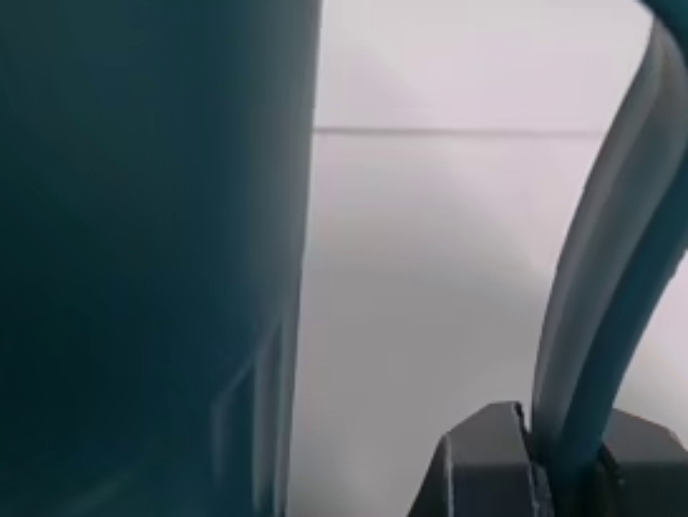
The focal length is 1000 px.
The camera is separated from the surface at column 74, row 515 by 7 centimetres.
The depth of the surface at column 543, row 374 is 8 centimetres.
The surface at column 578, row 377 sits 7 centimetres from the camera.
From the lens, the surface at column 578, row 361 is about 7 centimetres away.
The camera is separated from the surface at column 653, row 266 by 7 centimetres.
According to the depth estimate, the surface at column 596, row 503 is 7 centimetres from the camera.
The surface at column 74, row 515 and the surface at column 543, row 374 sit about 4 centimetres from each other.
